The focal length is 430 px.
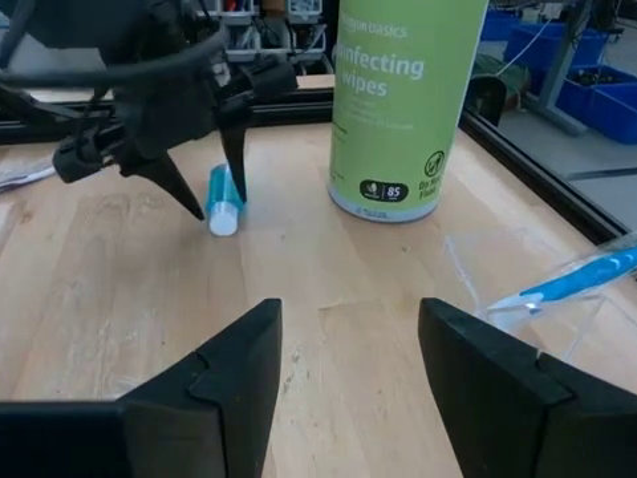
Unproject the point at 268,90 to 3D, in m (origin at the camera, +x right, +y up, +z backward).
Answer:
(-0.036, 0.107, -0.307)

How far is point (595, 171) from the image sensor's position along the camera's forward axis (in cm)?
226.8

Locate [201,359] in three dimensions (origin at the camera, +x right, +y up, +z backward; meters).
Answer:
(-0.020, -0.020, -0.070)

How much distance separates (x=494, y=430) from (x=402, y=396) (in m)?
0.192

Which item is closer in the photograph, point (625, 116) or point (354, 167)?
point (354, 167)

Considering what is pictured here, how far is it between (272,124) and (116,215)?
9.35 inches

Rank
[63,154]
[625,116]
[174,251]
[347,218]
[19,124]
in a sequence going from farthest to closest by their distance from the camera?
[625,116]
[19,124]
[347,218]
[174,251]
[63,154]

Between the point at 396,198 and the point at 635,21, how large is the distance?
18.813ft

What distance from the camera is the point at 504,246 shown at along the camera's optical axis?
0.369 meters

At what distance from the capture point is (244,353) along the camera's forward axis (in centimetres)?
7.2

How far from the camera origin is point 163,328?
11.17 inches

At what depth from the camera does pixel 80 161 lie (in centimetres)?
29.2

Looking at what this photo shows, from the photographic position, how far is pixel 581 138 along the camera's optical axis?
8.486 ft

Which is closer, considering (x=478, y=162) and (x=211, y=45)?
(x=211, y=45)

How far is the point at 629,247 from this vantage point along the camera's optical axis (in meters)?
0.205

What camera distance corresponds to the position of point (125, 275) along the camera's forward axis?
0.322 meters

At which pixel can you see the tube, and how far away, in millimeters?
(224, 199), 366 millimeters

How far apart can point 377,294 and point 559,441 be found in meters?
0.263
